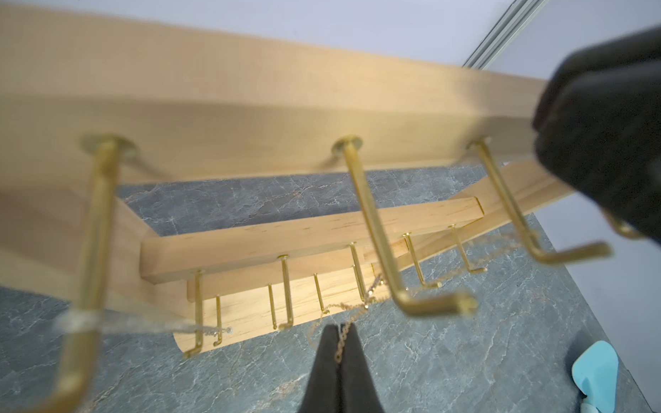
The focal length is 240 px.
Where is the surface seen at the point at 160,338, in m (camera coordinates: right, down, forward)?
(-0.166, 0.120, 0.238)

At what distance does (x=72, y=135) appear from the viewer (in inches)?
1.51

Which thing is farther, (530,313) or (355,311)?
(530,313)

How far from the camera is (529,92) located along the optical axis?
66mm

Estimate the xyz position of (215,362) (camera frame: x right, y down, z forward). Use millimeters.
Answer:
(-114, 145, 243)

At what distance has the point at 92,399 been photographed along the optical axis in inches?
8.23

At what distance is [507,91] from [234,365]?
29.4 centimetres

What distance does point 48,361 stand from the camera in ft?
0.691

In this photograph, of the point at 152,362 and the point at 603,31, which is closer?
the point at 152,362

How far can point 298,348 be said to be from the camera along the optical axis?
0.879 ft

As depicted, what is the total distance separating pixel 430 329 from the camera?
32.0 centimetres

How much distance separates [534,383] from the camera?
33.4 centimetres

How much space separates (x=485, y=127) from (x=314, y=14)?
428mm

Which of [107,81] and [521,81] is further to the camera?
[521,81]

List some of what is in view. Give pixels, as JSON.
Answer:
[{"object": "necklace", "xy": [349, 305]}]

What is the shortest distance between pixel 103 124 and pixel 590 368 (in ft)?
1.904

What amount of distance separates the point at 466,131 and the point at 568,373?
50.5 cm

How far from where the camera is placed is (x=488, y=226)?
0.552 ft
